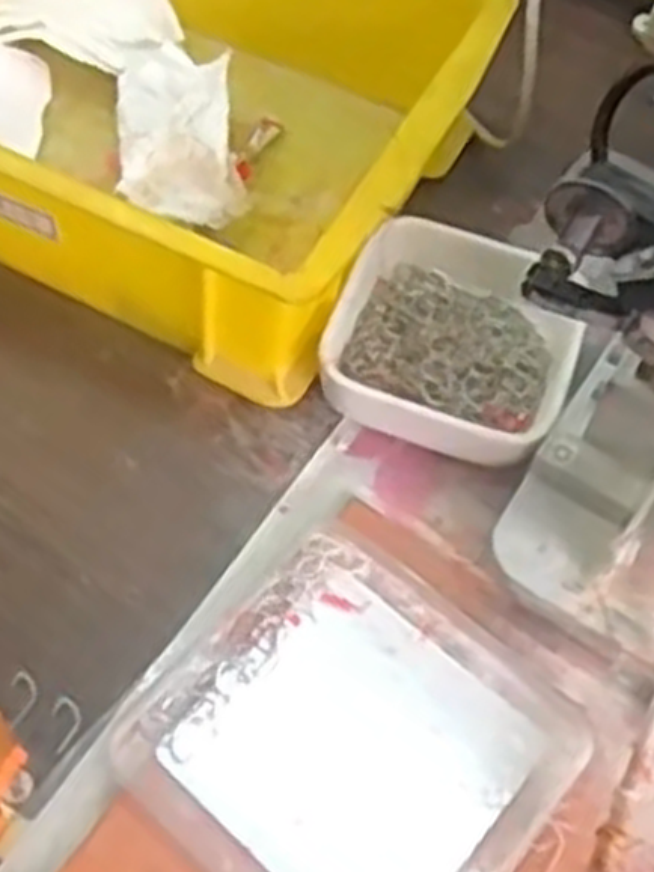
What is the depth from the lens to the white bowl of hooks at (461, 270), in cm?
42.0
